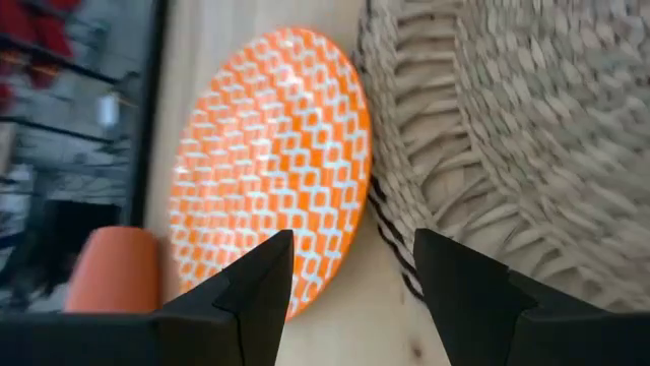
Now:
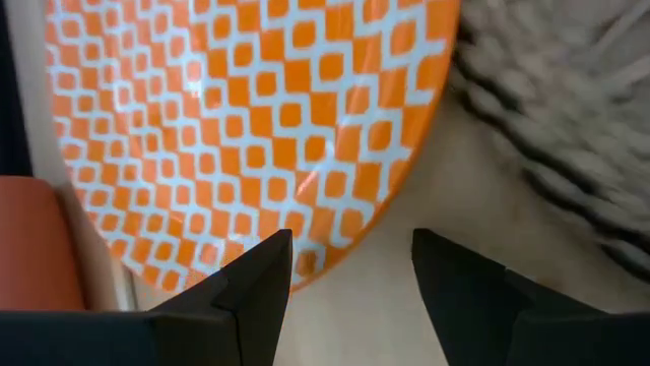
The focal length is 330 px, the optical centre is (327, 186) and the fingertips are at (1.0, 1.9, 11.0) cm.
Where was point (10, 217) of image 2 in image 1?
[124, 253]
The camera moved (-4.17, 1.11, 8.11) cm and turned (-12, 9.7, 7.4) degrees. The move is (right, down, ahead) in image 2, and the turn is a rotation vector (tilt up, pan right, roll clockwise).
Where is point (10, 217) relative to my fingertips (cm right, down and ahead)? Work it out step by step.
In image 1: (124, 253)
Lens distortion: small
Without the rotation = (124, 253) rotated by (12, -9.7, -7.4) degrees = (53, 219)
Shift in x = 53 - 10 = 43 px
Pixels from centre = 53 - 327 = -274 px
Depth = (focal length × move right - pixels from centre × move ahead) / shift = (330 × (-4.17) - (-274) × 8.11) / 43 = (-1376.1 - (-2222.14)) / 43 = 846.04 / 43 = 19.7 cm
Right of the camera ≈ -19.2 cm
Down from the camera ≈ 1.8 cm
From the fingertips = (right, down, depth) - fingertips = (-19.2, 1.8, 19.7) - (1.0, 1.9, 11.0) = (-20.2, -0.1, 8.7) cm
Between the fingers? no
